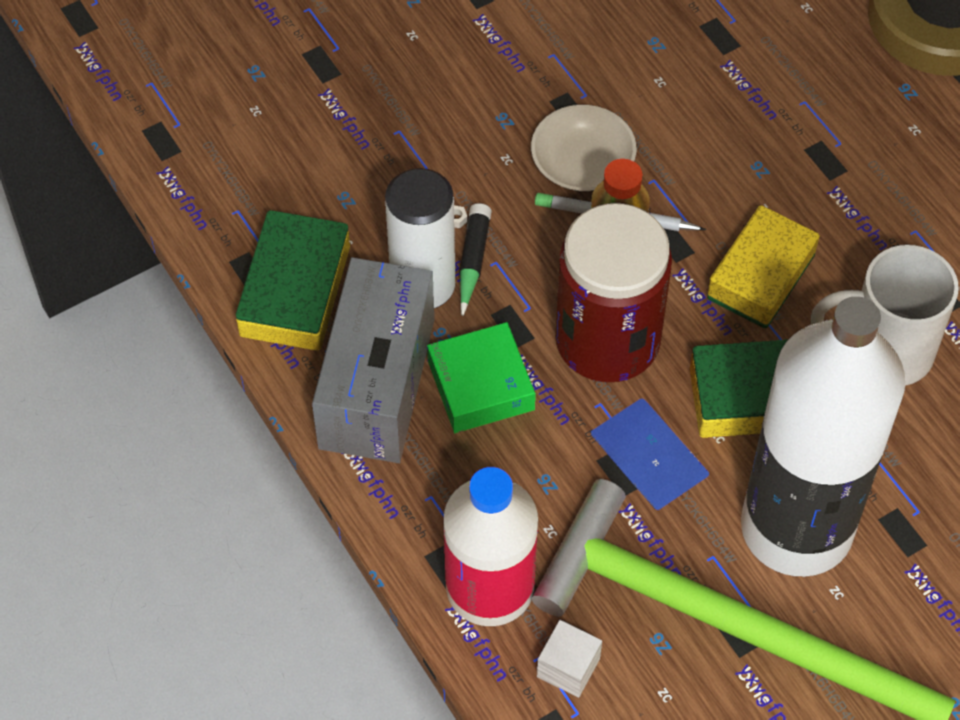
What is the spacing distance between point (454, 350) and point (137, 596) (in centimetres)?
92.0

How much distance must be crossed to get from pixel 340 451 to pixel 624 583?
9.82 inches

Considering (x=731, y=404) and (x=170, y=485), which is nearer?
(x=731, y=404)

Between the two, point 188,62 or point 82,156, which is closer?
point 188,62

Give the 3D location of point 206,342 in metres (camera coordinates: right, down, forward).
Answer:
(-0.339, -0.022, 2.702)

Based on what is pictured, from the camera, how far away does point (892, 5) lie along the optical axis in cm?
190.8

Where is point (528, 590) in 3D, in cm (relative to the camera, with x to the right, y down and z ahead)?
(3.6, 17.2, 163.2)

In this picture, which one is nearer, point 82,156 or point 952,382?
point 952,382

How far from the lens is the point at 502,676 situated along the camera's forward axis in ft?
5.349

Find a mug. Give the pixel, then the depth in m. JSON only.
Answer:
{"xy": [908, 296], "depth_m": 1.762}

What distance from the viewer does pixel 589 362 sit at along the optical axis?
5.676 ft

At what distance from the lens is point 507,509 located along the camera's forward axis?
1.536 m

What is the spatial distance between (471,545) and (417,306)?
0.237 metres

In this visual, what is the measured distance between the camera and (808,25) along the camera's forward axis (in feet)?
6.369

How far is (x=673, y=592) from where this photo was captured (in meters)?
1.639

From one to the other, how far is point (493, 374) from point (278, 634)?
0.870m

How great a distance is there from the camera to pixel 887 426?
4.898 feet

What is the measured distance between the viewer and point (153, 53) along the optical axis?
1.925 m

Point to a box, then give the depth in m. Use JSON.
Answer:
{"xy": [374, 360], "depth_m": 1.680}
